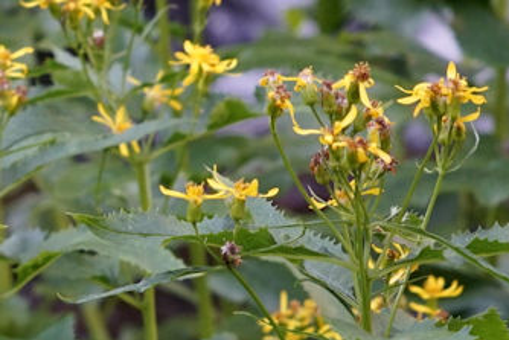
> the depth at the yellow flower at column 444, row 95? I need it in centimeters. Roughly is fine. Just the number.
54
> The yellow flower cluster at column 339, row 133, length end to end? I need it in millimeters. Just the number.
42
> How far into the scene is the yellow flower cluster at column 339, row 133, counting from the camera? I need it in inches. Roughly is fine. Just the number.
21
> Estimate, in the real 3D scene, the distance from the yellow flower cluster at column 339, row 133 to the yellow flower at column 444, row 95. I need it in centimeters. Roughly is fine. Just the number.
3
